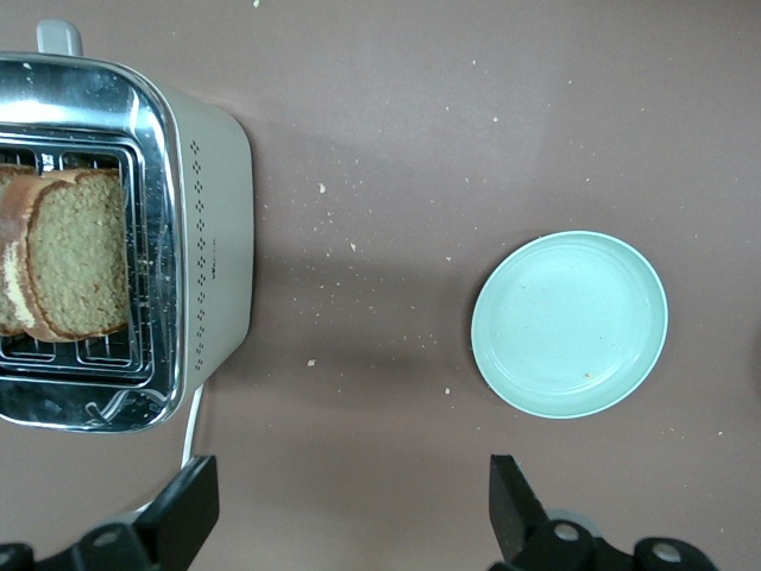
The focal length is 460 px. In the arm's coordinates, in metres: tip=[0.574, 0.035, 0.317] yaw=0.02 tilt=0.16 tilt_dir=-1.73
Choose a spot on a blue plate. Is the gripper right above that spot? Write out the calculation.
Blue plate: at (572, 312)
Spot straight below the gripper: (382, 274)
Offset right in the picture ≈ 0.196 m
Offset up in the picture ≈ -0.041 m
Picture right, in the arm's axes = (cos(yaw), sin(yaw)) = (cos(0.02), sin(0.02)) = (1.000, 0.020)
Picture up, in the arm's axes = (-sin(yaw), cos(yaw)) = (-0.020, 1.000)
Move = offset right × picture right + offset up × picture up = 0.196 × (1.000, 0.020) + (-0.041) × (-0.020, 1.000) = (0.197, -0.037) m
Target = tip + move = (0.574, 0.035) + (0.197, -0.037) = (0.771, -0.002) m
Distance to move = √(0.197² + (-0.037)²) = 0.200 m
Lined up (within 0.02 m)? 0.200 ≥ 0.02, so no
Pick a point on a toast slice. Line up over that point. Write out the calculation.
Toast slice: at (64, 267)
Spot straight below the gripper: (382, 274)
Offset right in the picture ≈ -0.179 m
Offset up in the picture ≈ 0.052 m
Picture right, in the arm's axes = (cos(yaw), sin(yaw)) = (cos(0.02), sin(0.02)) = (1.000, 0.020)
Picture up, in the arm's axes = (-sin(yaw), cos(yaw)) = (-0.020, 1.000)
Move = offset right × picture right + offset up × picture up = -0.179 × (1.000, 0.020) + 0.052 × (-0.020, 1.000) = (-0.180, 0.048) m
Target = tip + move = (0.574, 0.035) + (-0.180, 0.048) = (0.394, 0.083) m
Distance to move = √((-0.180)² + 0.048²) = 0.186 m
Lined up already (within 0.02 m)? 0.186 ≥ 0.02, so no
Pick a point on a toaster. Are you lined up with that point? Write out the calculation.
Toaster: at (75, 112)
Spot straight below the gripper: (382, 274)
Offset right in the picture ≈ -0.175 m
Offset up in the picture ≈ 0.141 m
Picture right, in the arm's axes = (cos(yaw), sin(yaw)) = (cos(0.02), sin(0.02)) = (1.000, 0.020)
Picture up, in the arm's axes = (-sin(yaw), cos(yaw)) = (-0.020, 1.000)
Move = offset right × picture right + offset up × picture up = -0.175 × (1.000, 0.020) + 0.141 × (-0.020, 1.000) = (-0.178, 0.137) m
Target = tip + move = (0.574, 0.035) + (-0.178, 0.137) = (0.396, 0.172) m
Distance to move = √((-0.178)² + 0.137²) = 0.225 m
Lined up (within 0.02 m)? 0.225 ≥ 0.02, so no
